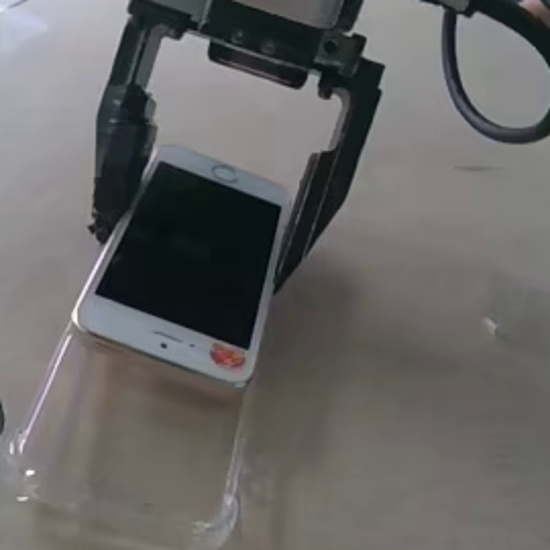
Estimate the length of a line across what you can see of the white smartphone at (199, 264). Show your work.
Actual span ≈ 5.7 cm
Edges: (112, 232), (272, 291)
Span in pixels = √((272 − 112)² + (291 − 232)²) = 171 px
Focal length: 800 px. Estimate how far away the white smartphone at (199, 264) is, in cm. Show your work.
Depth = focal length × actual span ÷ span in pixels = 800 × 5.7 ÷ 171 = 26.7 cm
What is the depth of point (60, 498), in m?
0.208
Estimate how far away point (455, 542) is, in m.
0.220
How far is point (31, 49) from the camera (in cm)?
41.4
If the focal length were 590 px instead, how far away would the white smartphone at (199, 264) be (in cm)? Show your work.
Depth = focal length × actual span ÷ span in pixels = 590 × 5.7 ÷ 171 = 19.7 cm
